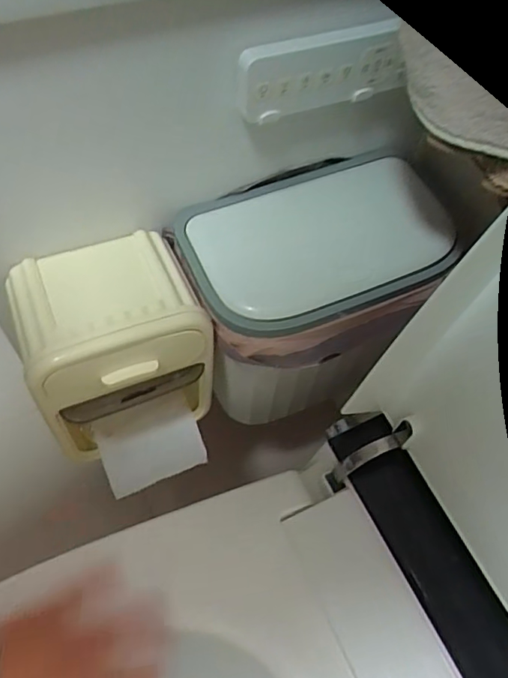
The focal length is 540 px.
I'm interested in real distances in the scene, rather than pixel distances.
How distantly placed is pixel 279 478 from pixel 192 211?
0.27 m

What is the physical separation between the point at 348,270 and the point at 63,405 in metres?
0.28

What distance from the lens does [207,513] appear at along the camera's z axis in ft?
1.55

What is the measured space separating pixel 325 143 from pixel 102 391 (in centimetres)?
31.7

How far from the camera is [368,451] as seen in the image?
1.623ft

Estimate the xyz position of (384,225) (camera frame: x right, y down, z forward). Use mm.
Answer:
(122, -106, 504)

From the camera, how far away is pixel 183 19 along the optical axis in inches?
14.75

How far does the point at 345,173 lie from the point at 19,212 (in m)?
0.31

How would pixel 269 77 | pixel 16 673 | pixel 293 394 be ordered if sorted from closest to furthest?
1. pixel 16 673
2. pixel 269 77
3. pixel 293 394

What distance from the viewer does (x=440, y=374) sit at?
472 millimetres

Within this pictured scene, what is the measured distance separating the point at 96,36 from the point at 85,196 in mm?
142

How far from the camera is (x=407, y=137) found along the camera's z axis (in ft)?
1.83

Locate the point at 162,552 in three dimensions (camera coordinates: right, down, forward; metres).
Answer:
(-0.074, 0.174, 0.440)

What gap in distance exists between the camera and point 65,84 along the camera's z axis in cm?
36.8

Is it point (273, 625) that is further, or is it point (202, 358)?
point (202, 358)

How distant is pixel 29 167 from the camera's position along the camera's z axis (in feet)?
1.36

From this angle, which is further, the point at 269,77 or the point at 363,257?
the point at 363,257

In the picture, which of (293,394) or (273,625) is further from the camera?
(293,394)

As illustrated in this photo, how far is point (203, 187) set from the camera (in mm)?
509

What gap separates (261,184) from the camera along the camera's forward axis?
21.27 inches

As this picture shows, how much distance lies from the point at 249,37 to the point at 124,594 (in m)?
0.43

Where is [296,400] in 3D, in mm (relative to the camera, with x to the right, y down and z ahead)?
(53, 76, 673)

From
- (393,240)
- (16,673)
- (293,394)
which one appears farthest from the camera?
(293,394)
